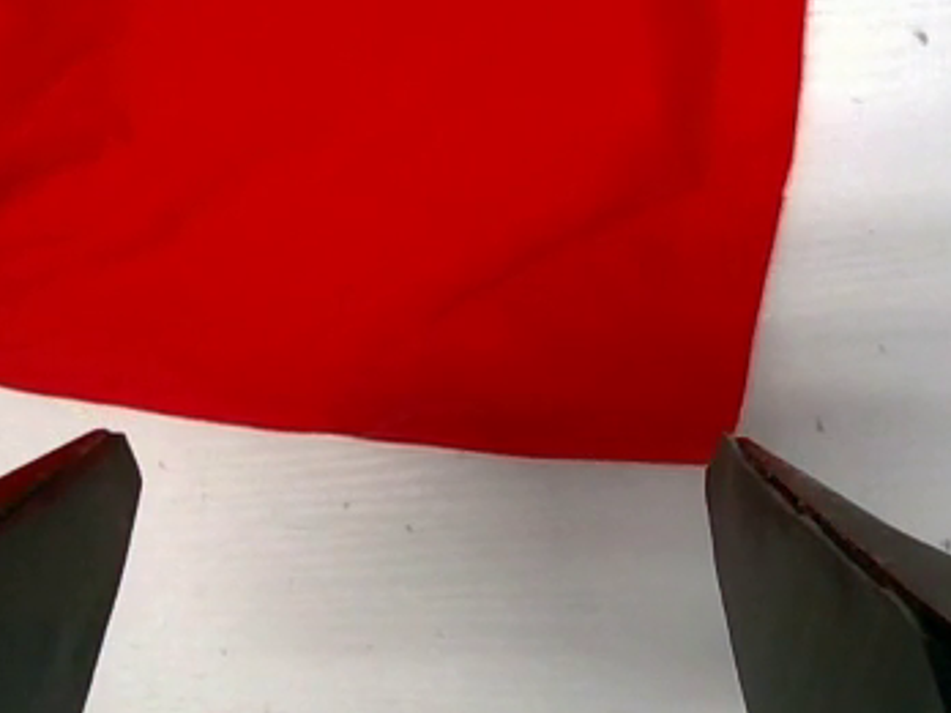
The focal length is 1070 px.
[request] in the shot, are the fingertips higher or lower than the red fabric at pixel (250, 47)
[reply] lower
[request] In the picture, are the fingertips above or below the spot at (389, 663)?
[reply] above
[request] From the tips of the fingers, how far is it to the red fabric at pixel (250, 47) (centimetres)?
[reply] approximately 13.4 centimetres
